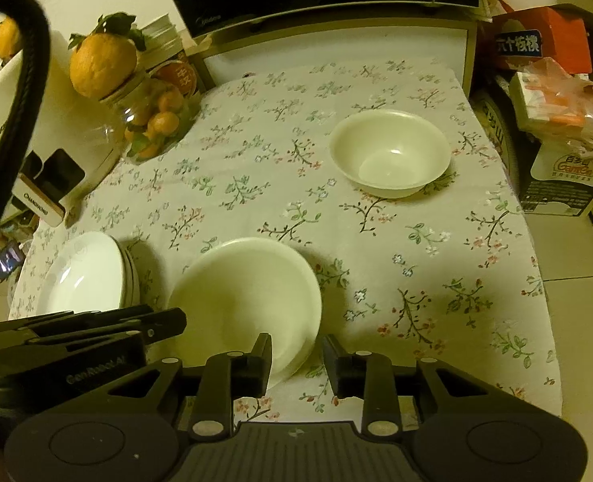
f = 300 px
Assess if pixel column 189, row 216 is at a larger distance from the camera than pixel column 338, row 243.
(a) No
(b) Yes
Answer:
b
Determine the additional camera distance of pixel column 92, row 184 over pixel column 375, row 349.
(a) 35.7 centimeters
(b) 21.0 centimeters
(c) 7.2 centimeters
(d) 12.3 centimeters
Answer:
b
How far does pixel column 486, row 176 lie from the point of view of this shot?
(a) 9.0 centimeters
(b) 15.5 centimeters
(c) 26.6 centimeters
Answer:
c
